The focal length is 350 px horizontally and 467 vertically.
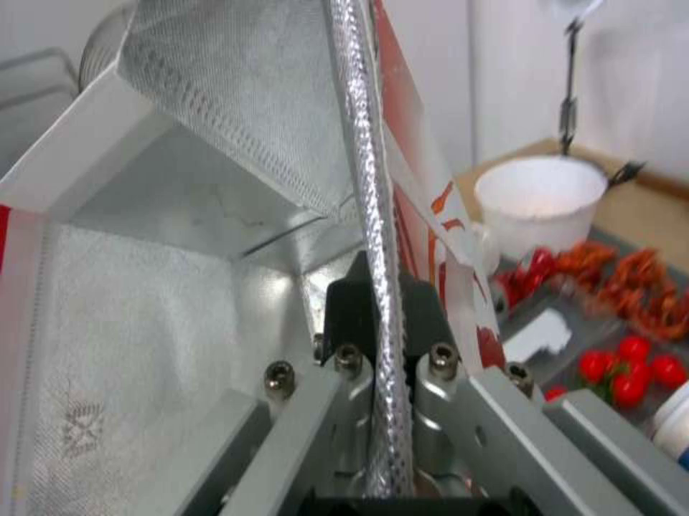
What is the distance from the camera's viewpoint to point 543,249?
597mm

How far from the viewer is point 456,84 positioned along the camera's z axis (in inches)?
52.12

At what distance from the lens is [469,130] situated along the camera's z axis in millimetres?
1409

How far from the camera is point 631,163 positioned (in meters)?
0.791

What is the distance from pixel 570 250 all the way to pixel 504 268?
0.367 feet

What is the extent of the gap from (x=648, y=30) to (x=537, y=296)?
1.726ft

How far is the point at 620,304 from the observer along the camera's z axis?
52.7cm

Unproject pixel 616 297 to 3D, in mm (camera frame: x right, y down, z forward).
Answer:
(434, 44, 542)

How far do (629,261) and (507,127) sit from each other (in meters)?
0.734

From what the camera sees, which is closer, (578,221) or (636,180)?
(578,221)

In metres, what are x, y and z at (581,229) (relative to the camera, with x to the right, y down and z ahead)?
(0.418, -0.039, 0.601)

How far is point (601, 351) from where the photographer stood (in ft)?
1.541

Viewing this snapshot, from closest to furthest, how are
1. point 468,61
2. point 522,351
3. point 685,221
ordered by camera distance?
point 522,351
point 685,221
point 468,61

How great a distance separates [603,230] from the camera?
71.0cm

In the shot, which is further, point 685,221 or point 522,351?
point 685,221

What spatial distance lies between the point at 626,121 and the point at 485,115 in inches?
22.30

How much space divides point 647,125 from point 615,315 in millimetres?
448

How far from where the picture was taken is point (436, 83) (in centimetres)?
129.9

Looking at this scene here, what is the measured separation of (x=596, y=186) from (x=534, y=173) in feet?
0.405

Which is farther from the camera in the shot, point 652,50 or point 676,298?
point 652,50

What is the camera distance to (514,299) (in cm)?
57.4

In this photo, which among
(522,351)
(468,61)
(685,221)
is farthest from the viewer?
(468,61)

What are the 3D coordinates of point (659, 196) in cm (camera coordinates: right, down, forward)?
(67.8, -10.2, 73.3)
